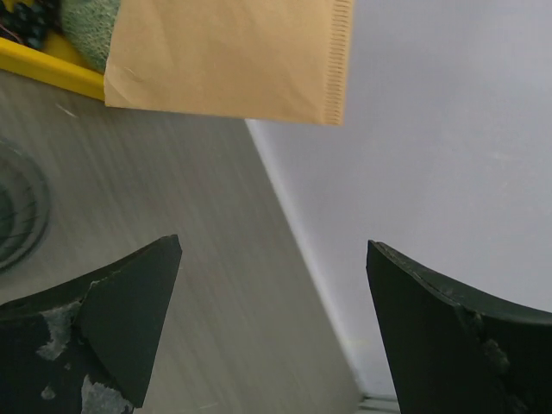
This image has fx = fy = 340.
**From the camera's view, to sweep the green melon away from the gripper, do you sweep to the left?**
yes

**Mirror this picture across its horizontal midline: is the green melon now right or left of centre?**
left

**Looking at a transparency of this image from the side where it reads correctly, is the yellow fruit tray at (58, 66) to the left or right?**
left

